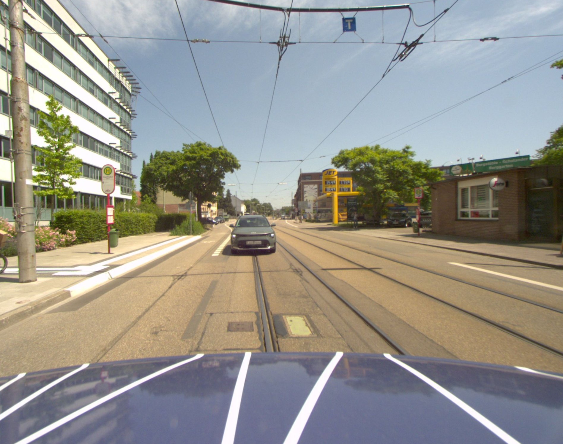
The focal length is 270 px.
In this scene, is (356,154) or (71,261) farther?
(356,154)

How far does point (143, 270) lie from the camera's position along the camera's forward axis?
8.64 meters

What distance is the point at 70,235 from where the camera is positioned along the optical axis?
11.9 m

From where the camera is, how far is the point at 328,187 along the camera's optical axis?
39582mm

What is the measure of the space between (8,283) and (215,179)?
22413mm

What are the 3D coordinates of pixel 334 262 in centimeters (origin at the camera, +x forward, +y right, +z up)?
(1018, 180, -146)

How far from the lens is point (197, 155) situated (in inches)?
939

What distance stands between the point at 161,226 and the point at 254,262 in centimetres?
1907

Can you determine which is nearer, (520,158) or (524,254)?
(524,254)

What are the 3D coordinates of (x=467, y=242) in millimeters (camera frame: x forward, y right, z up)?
(16239, 9949, -1118)

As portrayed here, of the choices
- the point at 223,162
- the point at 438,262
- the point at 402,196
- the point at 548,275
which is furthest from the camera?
the point at 402,196

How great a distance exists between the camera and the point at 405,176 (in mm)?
27726

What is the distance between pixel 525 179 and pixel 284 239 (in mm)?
12537

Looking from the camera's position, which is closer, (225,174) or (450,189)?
(450,189)

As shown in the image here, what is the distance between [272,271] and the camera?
8.44m

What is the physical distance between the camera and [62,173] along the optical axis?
12693mm

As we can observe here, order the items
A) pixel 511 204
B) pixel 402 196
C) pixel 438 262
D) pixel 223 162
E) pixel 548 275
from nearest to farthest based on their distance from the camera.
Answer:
pixel 548 275
pixel 438 262
pixel 511 204
pixel 223 162
pixel 402 196

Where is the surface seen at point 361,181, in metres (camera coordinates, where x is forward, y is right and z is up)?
(30.25, 8.23, 4.39)

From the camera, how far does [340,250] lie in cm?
1365

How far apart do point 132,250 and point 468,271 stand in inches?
514

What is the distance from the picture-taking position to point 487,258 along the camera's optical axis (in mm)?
11275

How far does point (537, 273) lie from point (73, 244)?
18.4m

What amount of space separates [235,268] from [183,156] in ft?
63.3
